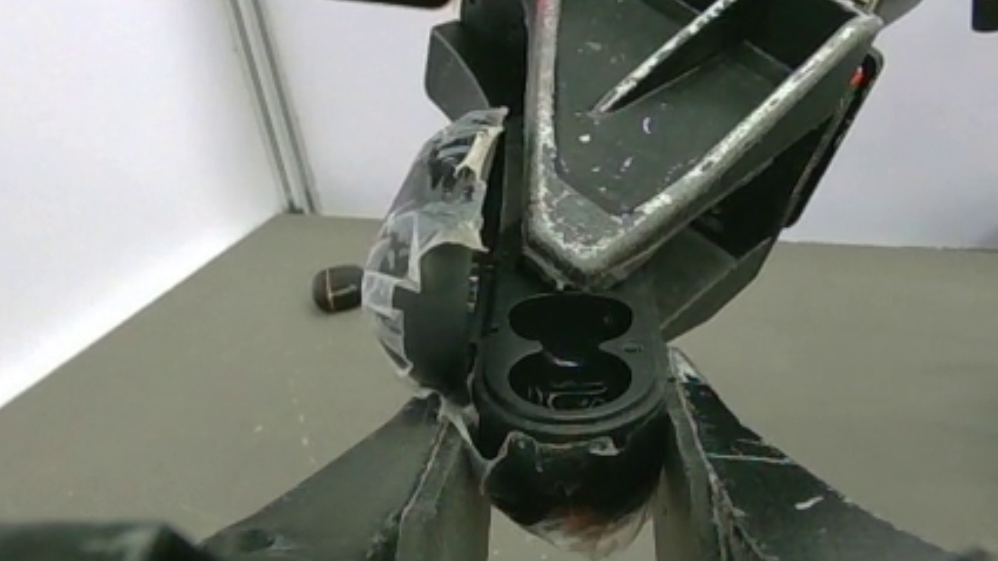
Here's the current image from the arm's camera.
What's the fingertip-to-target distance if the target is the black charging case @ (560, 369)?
2.4 centimeters
